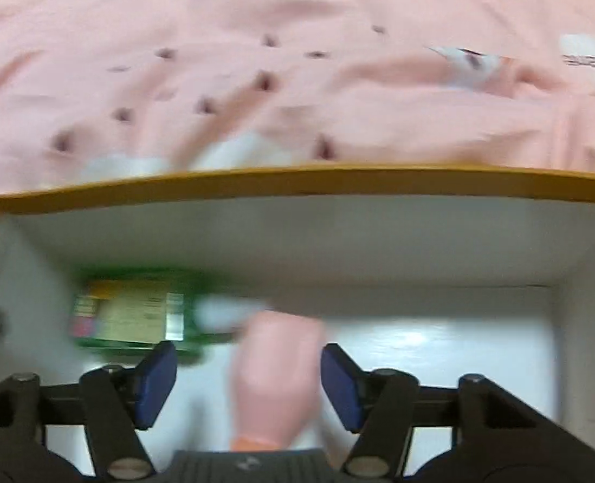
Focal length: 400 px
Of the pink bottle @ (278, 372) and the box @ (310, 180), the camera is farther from the pink bottle.
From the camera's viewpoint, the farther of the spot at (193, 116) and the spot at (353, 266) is the spot at (193, 116).
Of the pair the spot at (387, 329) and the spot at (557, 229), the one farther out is the spot at (387, 329).
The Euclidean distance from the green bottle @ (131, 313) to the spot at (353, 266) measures 12.2 cm.
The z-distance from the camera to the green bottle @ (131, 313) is 20.7 cm.
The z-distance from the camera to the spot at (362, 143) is 20.5 cm.
